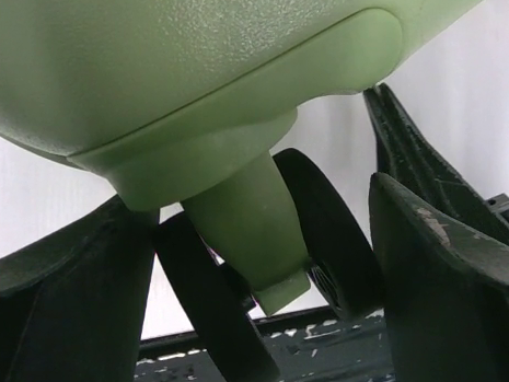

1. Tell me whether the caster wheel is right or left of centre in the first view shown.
right
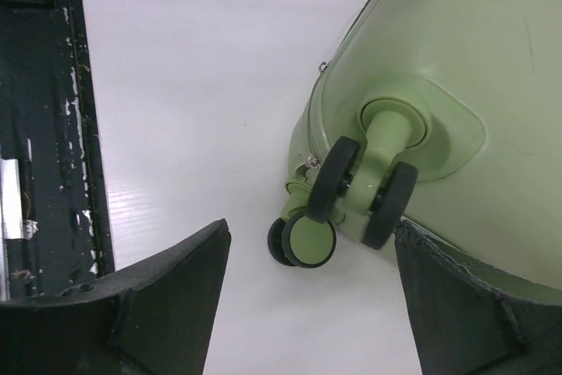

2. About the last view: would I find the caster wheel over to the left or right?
right
